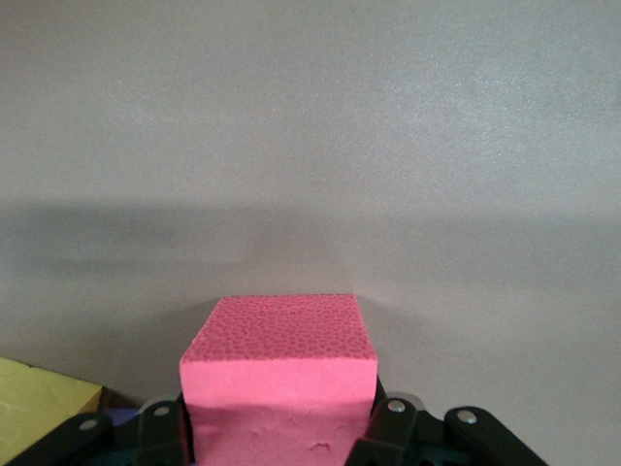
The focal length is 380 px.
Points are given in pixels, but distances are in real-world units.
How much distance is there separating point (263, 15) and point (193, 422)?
147 millimetres

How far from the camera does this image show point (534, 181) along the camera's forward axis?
0.159 metres

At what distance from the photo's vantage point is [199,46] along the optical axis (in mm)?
148

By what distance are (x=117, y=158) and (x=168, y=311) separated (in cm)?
6.8

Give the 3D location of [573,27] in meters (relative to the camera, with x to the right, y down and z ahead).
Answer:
(0.105, -0.083, 0.150)

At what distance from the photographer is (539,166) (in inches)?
6.24

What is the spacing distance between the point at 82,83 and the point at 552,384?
24.6cm

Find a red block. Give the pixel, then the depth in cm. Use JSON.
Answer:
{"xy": [278, 380], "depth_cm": 10.7}

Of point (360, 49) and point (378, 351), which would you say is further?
point (378, 351)

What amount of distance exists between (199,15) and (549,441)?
24.7cm

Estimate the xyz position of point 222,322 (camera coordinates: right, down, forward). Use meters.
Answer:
(-0.032, 0.032, 0.134)

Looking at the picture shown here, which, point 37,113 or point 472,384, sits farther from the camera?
point 472,384

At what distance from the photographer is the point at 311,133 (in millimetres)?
153

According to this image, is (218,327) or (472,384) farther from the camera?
(472,384)

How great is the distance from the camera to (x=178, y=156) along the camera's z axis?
0.154m

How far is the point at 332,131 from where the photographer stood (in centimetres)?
15.3

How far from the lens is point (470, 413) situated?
106 millimetres

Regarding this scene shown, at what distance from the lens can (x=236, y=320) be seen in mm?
136
